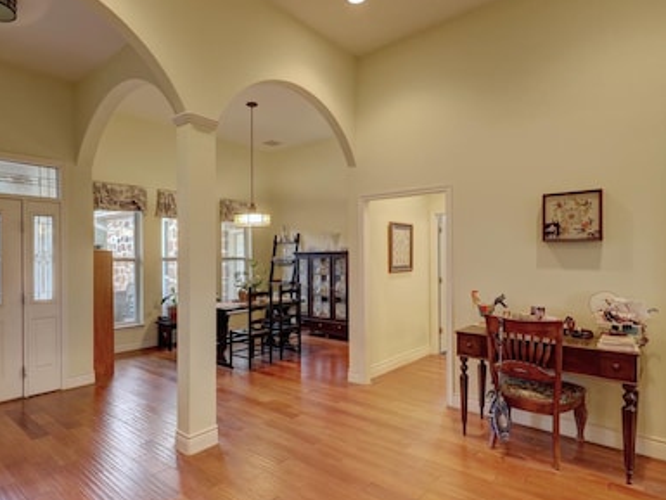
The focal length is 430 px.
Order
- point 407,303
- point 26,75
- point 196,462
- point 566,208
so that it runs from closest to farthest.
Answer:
point 196,462
point 566,208
point 26,75
point 407,303

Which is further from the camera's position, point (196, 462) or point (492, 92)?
point (492, 92)

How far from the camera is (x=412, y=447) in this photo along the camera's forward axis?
312cm

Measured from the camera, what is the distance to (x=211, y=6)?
122 inches

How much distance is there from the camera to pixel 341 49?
447cm

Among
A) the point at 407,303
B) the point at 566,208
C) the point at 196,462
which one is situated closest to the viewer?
the point at 196,462

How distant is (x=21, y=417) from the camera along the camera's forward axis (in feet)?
11.5

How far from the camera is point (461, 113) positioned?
3.96 metres

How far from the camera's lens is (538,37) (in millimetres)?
3586

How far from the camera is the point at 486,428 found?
3496mm

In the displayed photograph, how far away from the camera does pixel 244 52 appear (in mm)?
3360

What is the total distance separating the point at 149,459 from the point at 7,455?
1.03 meters

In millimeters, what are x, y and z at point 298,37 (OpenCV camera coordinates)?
(-332, -1900, 3894)

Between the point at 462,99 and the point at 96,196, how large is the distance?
4568 millimetres

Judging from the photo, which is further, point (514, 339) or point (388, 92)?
point (388, 92)

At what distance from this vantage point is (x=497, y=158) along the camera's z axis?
375cm

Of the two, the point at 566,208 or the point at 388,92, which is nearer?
the point at 566,208

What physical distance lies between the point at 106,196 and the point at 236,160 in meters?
2.59

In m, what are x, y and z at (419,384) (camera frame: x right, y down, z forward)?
(0.89, 1.43, 4.61)

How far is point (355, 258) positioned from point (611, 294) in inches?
89.6

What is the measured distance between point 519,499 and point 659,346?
58.4 inches

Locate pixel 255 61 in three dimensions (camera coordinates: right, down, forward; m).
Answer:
(-0.64, -1.51, 3.45)

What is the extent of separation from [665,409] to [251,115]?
5.50 meters
